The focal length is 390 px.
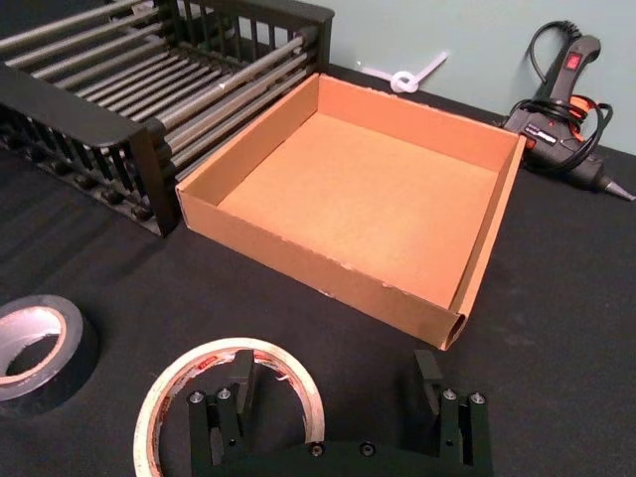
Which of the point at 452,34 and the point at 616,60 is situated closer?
the point at 616,60

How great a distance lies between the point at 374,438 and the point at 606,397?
135mm

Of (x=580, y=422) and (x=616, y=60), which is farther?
(x=616, y=60)

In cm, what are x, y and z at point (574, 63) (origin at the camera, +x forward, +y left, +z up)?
(32.4, -21.3, 15.2)

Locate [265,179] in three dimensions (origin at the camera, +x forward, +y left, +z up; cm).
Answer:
(32.9, 4.6, 5.5)

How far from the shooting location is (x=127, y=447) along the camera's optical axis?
19.0cm

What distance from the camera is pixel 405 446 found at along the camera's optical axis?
19.6cm

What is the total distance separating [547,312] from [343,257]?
0.453 ft

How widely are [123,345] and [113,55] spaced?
0.335 metres

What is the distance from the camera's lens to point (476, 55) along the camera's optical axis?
1.290 feet

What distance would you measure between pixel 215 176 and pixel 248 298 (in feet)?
0.324

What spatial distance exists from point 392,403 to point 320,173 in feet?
0.651

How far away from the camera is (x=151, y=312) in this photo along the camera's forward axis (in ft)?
0.790

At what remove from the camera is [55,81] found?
1.234 feet

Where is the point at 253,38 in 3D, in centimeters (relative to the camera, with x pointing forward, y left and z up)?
(40.3, 6.9, 21.4)

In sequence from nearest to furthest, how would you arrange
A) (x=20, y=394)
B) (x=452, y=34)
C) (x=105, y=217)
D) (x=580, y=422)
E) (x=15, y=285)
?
(x=20, y=394)
(x=580, y=422)
(x=15, y=285)
(x=105, y=217)
(x=452, y=34)

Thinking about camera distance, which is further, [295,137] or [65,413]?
[295,137]

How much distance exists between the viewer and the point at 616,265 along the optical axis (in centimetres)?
28.2

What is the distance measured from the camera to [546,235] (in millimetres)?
300

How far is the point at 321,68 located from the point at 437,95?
14.3 centimetres

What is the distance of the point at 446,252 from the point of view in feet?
0.928

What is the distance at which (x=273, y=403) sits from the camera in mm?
208

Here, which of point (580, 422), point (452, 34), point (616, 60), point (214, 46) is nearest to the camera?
point (580, 422)
